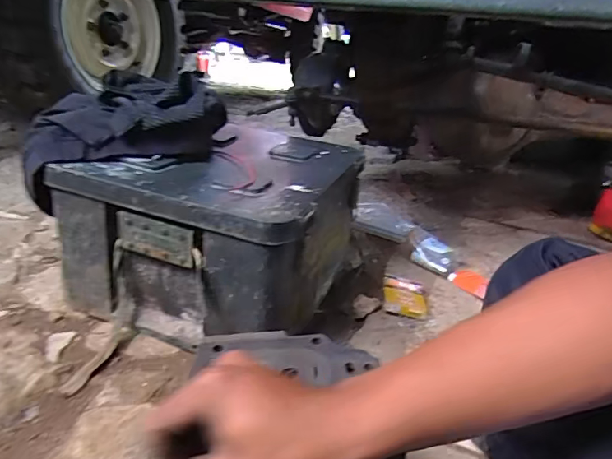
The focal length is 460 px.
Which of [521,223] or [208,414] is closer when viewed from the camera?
[208,414]

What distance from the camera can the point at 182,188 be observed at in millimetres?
588

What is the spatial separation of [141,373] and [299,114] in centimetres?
72.2

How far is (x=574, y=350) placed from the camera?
297 mm

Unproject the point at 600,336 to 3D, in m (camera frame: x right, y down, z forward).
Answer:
(0.189, 0.068, 0.296)

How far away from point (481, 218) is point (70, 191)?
3.347 feet

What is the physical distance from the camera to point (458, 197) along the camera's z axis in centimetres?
143.2

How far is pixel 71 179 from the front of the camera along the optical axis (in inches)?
23.55

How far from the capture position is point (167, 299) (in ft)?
2.166

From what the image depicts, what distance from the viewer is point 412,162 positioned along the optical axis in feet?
5.777

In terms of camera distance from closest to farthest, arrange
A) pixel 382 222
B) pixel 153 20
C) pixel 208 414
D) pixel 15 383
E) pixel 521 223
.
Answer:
1. pixel 208 414
2. pixel 15 383
3. pixel 382 222
4. pixel 521 223
5. pixel 153 20

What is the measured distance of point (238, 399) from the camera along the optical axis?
0.293 metres

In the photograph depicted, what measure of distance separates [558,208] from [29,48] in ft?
5.329

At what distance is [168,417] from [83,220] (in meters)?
0.417

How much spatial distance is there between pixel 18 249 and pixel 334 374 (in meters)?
0.730

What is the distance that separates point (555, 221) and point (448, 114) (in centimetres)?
55.6

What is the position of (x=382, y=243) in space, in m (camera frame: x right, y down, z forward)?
(0.168, 0.029, 1.020)

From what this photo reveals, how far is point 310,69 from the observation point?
1151mm

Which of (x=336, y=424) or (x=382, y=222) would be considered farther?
(x=382, y=222)

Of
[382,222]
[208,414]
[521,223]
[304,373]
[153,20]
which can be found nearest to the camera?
[208,414]

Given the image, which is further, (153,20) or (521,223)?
(153,20)

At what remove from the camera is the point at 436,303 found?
2.728 feet

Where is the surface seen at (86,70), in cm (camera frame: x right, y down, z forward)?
(-69.7, -50.8, 146.7)
